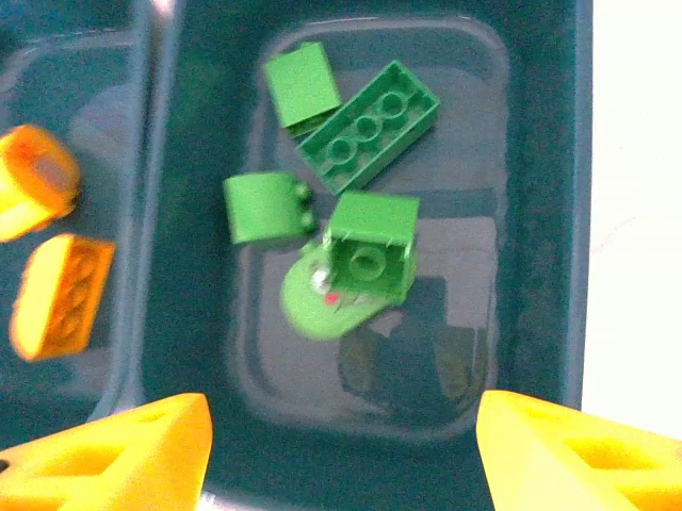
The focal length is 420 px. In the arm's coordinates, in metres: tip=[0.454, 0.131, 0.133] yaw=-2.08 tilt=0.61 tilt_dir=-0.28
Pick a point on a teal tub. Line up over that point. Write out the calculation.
Teal tub: pixel (538, 213)
Going straight down, the gripper lands at: (379, 358)
Offset right in the image ≈ 0.069 m
Offset up in the image ≈ 0.061 m
Image right, in the arm's axes = (cos(yaw), sin(yaw)) = (cos(-2.08), sin(-2.08)) = (-0.487, -0.873)
Image up, in the arm's axes = (-sin(yaw), cos(yaw)) = (0.873, -0.487)
Move = offset right × image right + offset up × image up = 0.069 × (-0.487, -0.873) + 0.061 × (0.873, -0.487) = (0.020, -0.090) m
Goal = tip + move = (0.454, 0.131) + (0.020, -0.090) = (0.474, 0.041) m
Distance to move = √(0.020² + (-0.090)²) = 0.092 m
Already lined up (within 0.02 m)? 0.092 ≥ 0.02, so no
